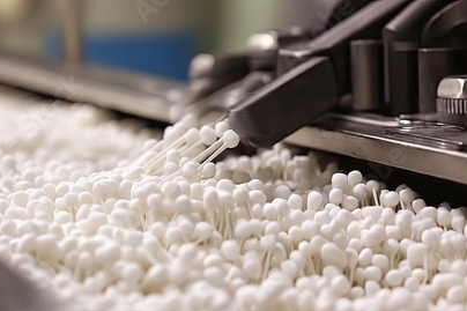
> Please estimate the real-world length of the metal cylinder @ [402, 78], taking its longest visible dimension.
1.1 inches
> From this photo, how wide is the metal cylinder @ [402, 78]?
0.4 inches
> What is the depth value of the metal cylinder @ [402, 78]?
18.0 inches
